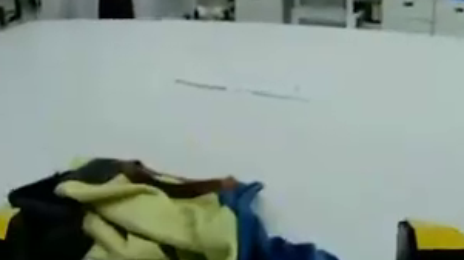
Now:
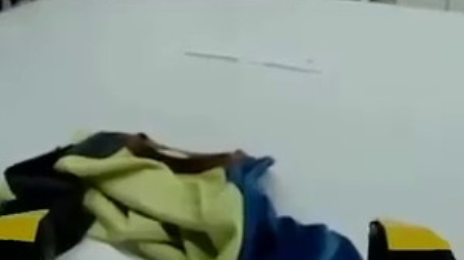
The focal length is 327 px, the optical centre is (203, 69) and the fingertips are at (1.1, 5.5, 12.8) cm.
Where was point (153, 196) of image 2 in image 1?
[150, 219]
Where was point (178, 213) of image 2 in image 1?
[174, 235]
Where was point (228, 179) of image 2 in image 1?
[222, 203]
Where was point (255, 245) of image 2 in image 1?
out of view
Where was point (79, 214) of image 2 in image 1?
[78, 237]
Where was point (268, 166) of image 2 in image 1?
[258, 190]
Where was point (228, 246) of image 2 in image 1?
out of view
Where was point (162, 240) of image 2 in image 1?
out of view
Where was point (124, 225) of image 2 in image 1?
[122, 247]
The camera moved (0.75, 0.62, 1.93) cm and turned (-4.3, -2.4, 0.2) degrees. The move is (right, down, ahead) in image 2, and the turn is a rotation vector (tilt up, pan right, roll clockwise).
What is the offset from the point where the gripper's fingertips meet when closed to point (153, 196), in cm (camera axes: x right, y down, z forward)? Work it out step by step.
Match in image 1: (150, 219)
Lens distortion: too large to triangulate
Depth ≈ 27.4 cm
Right of the camera ≈ -4.5 cm
Down from the camera ≈ 11.3 cm
From the fingertips = (right, down, depth) - fingertips = (-4.5, 11.3, 27.4) - (1.1, 5.5, 12.8) = (-5.6, 5.8, 14.6) cm
Is that point where the fingertips would close? no
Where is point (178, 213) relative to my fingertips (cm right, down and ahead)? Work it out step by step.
Match in image 1: (174, 235)
Lens distortion: too large to triangulate
Depth ≈ 24.6 cm
Right of the camera ≈ -2.1 cm
Down from the camera ≈ 11.6 cm
From the fingertips = (right, down, depth) - fingertips = (-2.1, 11.6, 24.6) - (1.1, 5.5, 12.8) = (-3.2, 6.1, 11.8) cm
Is that point where the fingertips would close? no
